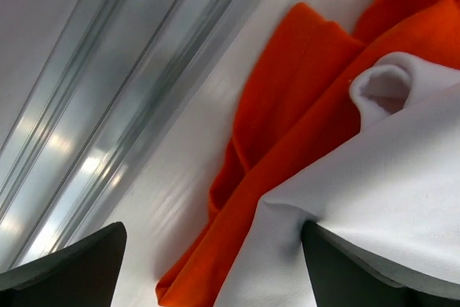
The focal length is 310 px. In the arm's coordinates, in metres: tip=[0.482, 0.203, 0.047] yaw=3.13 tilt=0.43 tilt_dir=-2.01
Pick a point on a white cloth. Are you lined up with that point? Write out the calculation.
White cloth: at (388, 191)
Going straight down, the gripper lands at: (201, 194)
Gap right in the picture ≈ 0.065 m
Gap up in the picture ≈ 0.029 m
Picture right, in the arm's axes = (cos(yaw), sin(yaw)) = (cos(3.13), sin(3.13)) = (-1.000, 0.012)
Picture up, in the arm's axes = (-sin(yaw), cos(yaw)) = (-0.012, -1.000)
Move = gap right · picture right + gap up · picture up = 0.065 · (-1.000, 0.012) + 0.029 · (-0.012, -1.000) = (-0.065, -0.028) m
Goal = tip + move = (0.482, 0.203) + (-0.065, -0.028) = (0.417, 0.175) m
Length of the move = √((-0.065)² + (-0.028)²) = 0.071 m
Lined up (within 0.02 m)? 0.071 ≥ 0.02, so no
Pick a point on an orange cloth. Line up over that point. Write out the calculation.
Orange cloth: at (297, 113)
Going straight down, the gripper lands at: (201, 194)
Gap right in the picture ≈ 0.043 m
Gap up in the picture ≈ 0.051 m
Picture right, in the arm's axes = (cos(yaw), sin(yaw)) = (cos(3.13), sin(3.13)) = (-1.000, 0.012)
Picture up, in the arm's axes = (-sin(yaw), cos(yaw)) = (-0.012, -1.000)
Move = gap right · picture right + gap up · picture up = 0.043 · (-1.000, 0.012) + 0.051 · (-0.012, -1.000) = (-0.044, -0.050) m
Goal = tip + move = (0.482, 0.203) + (-0.044, -0.050) = (0.438, 0.153) m
Length of the move = √((-0.044)² + (-0.050)²) = 0.067 m
Already lined up (within 0.02 m)? 0.067 ≥ 0.02, so no
